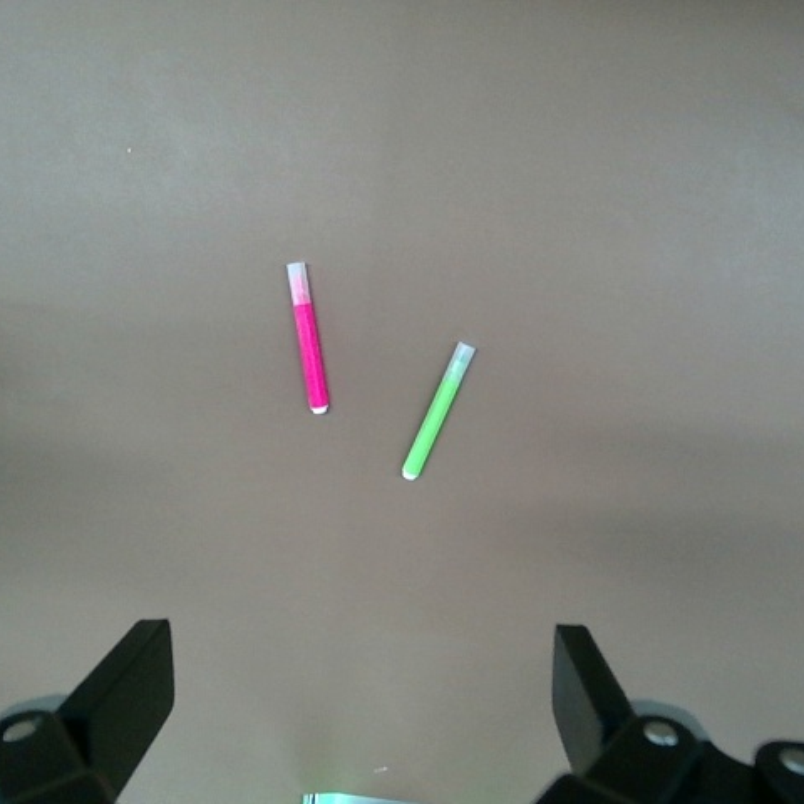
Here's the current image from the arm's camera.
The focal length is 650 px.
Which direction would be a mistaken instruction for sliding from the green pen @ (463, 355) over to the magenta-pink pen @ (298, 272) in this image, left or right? Right
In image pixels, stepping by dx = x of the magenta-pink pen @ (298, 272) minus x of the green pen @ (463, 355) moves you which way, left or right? Left
